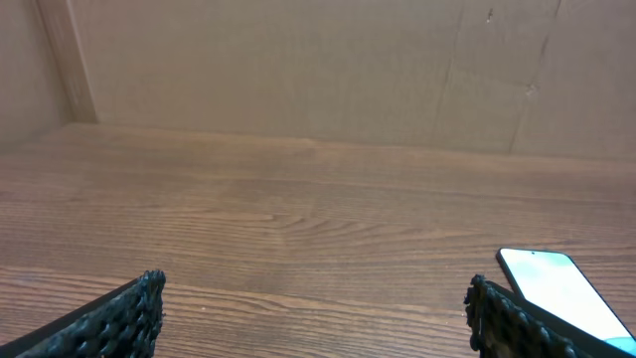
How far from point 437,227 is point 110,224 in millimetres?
396

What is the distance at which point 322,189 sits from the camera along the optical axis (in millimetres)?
467

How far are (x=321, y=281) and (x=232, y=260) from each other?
0.321 ft

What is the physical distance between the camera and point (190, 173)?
49.4 centimetres

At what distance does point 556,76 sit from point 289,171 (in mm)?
475

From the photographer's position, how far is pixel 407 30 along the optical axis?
524mm

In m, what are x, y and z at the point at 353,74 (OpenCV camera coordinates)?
(0.060, -0.184, 0.564)

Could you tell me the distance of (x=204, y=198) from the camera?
1.431 feet

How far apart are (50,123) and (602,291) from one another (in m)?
0.888

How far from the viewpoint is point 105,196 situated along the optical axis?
43.3cm

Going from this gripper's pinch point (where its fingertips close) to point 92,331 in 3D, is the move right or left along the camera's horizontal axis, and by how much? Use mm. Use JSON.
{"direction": "left", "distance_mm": 48}

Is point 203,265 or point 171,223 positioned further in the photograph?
point 171,223

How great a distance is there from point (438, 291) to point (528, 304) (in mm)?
260

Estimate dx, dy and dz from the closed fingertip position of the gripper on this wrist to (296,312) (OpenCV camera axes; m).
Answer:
(-0.019, 0.085, 0.192)

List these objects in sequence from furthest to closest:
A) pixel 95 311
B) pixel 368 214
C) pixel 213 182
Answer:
pixel 213 182 > pixel 368 214 > pixel 95 311

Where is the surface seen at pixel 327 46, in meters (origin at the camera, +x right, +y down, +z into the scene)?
(0.014, -0.226, 0.547)

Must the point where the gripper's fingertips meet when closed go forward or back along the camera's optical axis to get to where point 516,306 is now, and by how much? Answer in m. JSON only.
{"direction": "back", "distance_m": 0.022}

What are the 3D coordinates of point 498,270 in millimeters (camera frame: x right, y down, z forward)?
(189, 96, 338)

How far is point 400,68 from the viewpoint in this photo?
553mm

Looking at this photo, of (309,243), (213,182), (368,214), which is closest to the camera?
(309,243)

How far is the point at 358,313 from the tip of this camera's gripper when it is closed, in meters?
0.214

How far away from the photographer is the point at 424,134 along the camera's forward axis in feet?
1.983

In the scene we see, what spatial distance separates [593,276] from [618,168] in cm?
34.1

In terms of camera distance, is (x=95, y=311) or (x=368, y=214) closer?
(x=95, y=311)

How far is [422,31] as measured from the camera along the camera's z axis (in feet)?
1.715

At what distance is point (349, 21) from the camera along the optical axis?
52.6 centimetres

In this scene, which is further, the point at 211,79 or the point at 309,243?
the point at 211,79
